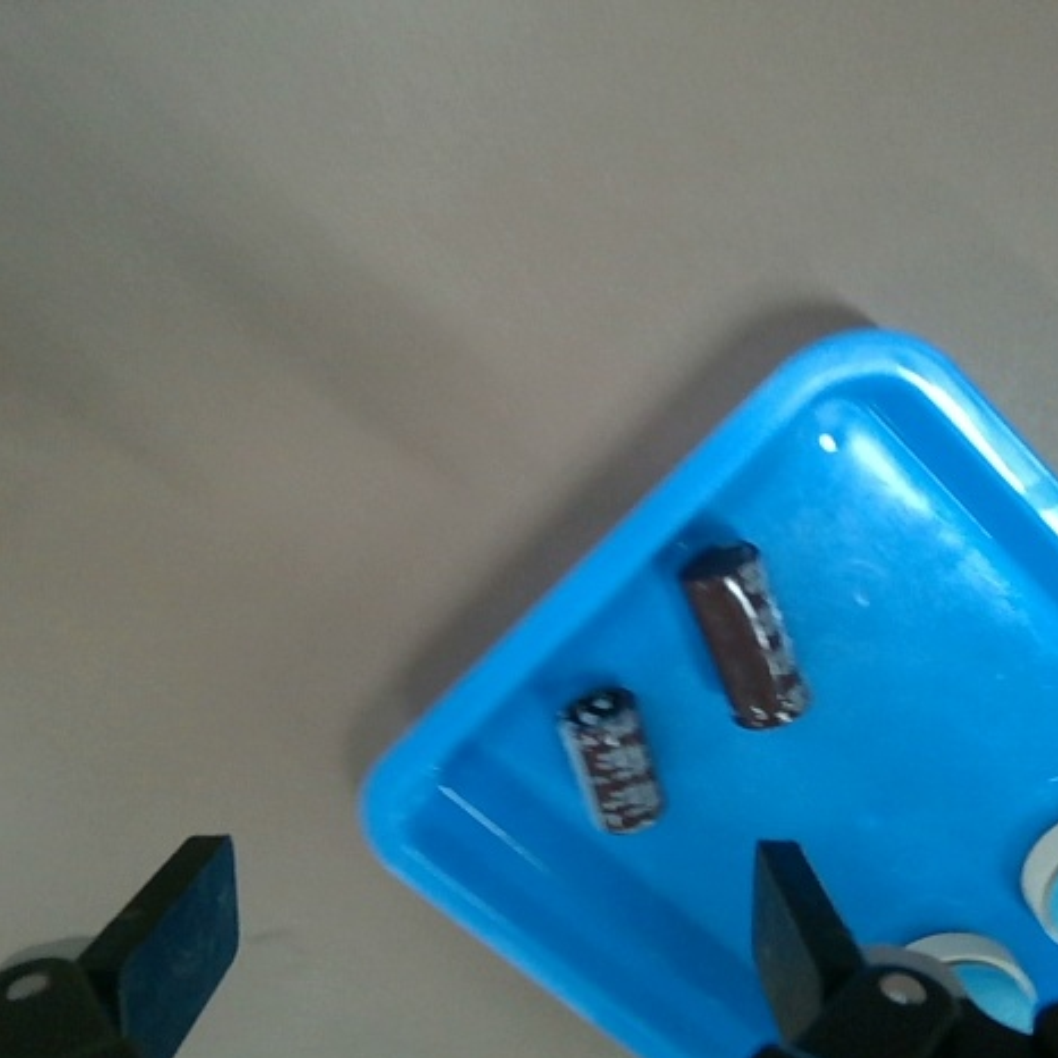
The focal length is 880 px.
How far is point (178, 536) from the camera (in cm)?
32.3
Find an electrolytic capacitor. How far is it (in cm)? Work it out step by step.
Location: (600, 725)
Endpoints: (590, 693), (635, 828)
Size in pixels = sqrt((635 - 590)^2 + (828 - 693)^2) = 142 px
True size ≈ 5.1 cm
Depth = focal length * true size / size in pixels = 880 * 5.1 / 142 = 31.6 cm
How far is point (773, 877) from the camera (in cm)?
13.5
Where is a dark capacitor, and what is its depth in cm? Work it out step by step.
Location: (727, 584)
Endpoints: (713, 547), (775, 725)
Size in pixels = sqrt((775 - 713)^2 + (725 - 547)^2) = 188 px
True size ≈ 6.6 cm
Depth = focal length * true size / size in pixels = 880 * 6.6 / 188 = 30.9 cm
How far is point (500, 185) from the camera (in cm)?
27.9
